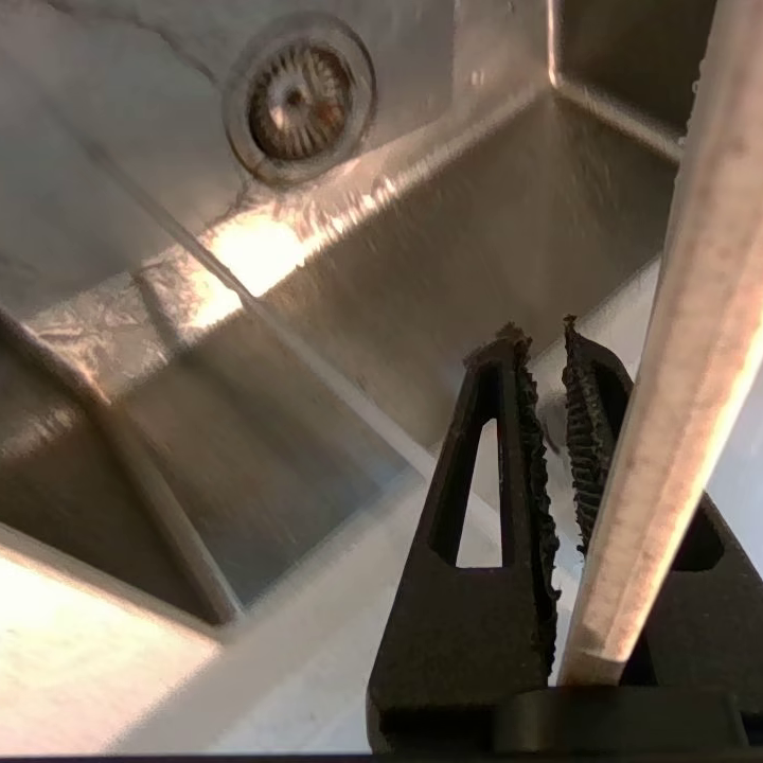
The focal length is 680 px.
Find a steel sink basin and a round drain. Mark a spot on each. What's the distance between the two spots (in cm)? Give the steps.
Steel sink basin: pixel (157, 422), depth ≈ 48.1 cm
Round drain: pixel (303, 88), depth ≈ 45.8 cm
Offset in the image plane ≈ 25.2 cm
Depth offset = 48.1 - 45.8 = 2.3 cm
Straight-line distance = √(offset in the image plane² + depth offset²) = √(25.2² + 2.3²) = 25.3 cm
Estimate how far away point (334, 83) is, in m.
0.472
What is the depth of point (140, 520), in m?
0.415
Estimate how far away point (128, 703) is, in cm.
35.1
